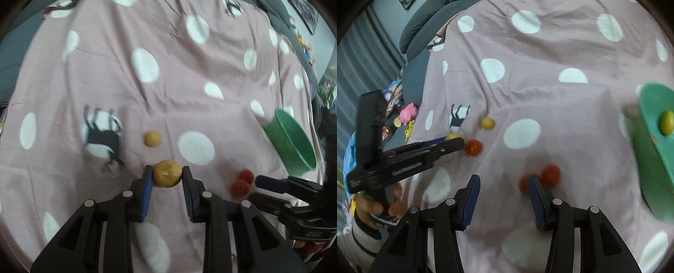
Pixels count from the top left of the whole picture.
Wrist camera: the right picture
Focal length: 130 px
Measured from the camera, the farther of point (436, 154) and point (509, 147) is point (509, 147).
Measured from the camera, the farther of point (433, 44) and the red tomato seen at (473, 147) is point (433, 44).
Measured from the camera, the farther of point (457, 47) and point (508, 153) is point (457, 47).
